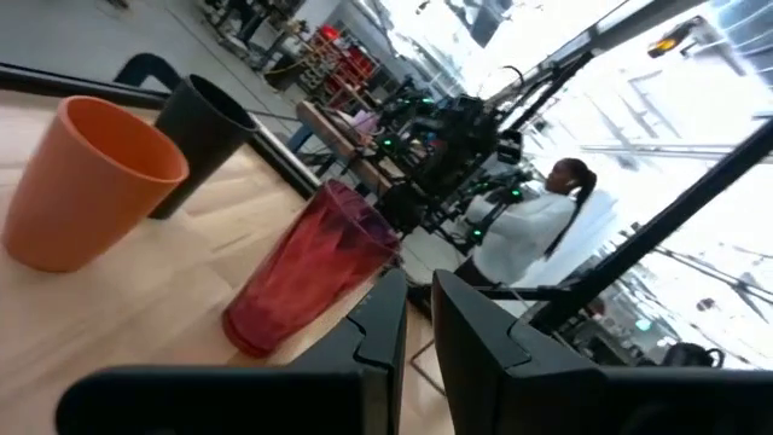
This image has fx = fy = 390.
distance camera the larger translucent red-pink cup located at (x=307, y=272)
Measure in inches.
12.2 in.

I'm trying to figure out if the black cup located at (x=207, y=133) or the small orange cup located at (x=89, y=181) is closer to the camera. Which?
The small orange cup.

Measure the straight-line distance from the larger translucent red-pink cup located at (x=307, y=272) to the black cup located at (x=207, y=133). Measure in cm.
15.6 cm.

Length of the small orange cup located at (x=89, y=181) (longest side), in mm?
116 mm.

